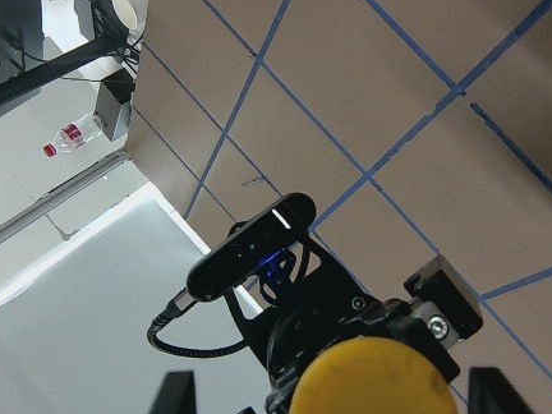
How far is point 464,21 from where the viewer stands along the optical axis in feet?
1.97

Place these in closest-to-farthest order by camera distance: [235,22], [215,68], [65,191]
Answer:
[235,22]
[215,68]
[65,191]

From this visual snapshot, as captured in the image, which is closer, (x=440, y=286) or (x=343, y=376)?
(x=343, y=376)

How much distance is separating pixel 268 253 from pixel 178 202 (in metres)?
1.18

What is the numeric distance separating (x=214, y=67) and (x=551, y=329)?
2.133 ft

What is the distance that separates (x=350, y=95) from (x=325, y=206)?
260mm

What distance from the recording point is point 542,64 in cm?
56.9

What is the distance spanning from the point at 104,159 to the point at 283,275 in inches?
51.64

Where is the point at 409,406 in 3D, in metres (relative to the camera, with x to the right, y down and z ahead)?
(0.037, 0.056, 0.168)

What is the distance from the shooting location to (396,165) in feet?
2.67

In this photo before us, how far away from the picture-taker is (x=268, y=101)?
0.94 m

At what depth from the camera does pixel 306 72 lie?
830 millimetres

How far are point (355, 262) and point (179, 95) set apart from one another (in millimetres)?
463

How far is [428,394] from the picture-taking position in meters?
0.17

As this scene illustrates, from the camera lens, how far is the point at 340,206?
0.97 meters

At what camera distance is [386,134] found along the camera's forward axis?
0.79m

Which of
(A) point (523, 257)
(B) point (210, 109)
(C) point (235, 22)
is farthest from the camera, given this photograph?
(B) point (210, 109)

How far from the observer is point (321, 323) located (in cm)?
31.1

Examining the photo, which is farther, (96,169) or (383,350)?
(96,169)

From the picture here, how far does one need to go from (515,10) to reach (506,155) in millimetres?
173

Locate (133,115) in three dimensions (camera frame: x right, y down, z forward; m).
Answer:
(-0.328, -0.211, 1.367)

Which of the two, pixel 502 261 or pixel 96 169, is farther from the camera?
pixel 96 169

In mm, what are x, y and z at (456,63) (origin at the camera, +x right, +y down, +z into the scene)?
(197, -157, 639)
